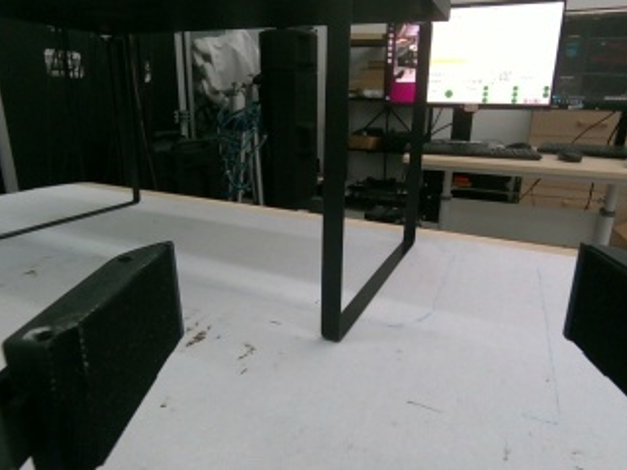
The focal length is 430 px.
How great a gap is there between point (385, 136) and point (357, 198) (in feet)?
2.100

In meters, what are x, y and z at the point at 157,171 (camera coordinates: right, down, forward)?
(-0.593, -0.244, 1.655)

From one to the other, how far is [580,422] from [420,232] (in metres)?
0.282

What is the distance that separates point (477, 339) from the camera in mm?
249

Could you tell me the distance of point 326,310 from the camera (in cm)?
24.4

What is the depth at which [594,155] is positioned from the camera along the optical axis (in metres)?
1.368

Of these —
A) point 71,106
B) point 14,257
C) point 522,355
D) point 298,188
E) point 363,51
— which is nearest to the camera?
point 522,355

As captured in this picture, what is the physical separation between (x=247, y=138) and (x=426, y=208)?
94.2cm

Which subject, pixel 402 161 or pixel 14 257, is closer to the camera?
pixel 14 257

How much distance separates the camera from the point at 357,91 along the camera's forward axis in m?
2.986

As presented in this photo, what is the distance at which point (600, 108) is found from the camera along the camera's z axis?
1.378 meters

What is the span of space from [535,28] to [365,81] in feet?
5.413

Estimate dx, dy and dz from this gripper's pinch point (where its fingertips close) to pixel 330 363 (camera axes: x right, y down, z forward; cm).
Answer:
(-0.5, 6.2, 11.6)

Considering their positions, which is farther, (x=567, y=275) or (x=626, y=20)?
(x=626, y=20)

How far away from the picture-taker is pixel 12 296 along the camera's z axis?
0.301m

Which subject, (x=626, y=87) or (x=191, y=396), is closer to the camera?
(x=191, y=396)

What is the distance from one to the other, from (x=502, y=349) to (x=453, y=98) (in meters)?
1.487

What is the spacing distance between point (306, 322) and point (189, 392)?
8.7 centimetres

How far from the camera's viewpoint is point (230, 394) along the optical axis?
205 mm

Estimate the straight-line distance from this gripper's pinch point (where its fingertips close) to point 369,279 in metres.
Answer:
0.221

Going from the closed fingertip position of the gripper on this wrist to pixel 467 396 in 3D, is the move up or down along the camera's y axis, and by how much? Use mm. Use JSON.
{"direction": "down", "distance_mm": 71}

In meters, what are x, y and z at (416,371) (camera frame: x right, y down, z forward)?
(0.054, 0.071, 0.220)

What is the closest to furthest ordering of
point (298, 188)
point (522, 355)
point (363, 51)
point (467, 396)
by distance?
point (467, 396)
point (522, 355)
point (298, 188)
point (363, 51)

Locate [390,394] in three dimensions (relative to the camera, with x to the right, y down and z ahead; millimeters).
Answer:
(38, 77, 204)

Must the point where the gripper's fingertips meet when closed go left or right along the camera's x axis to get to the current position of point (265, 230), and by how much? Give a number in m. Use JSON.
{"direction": "left", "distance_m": 0.064}

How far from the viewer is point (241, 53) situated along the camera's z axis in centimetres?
215.5

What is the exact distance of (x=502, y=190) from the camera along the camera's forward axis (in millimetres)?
2212
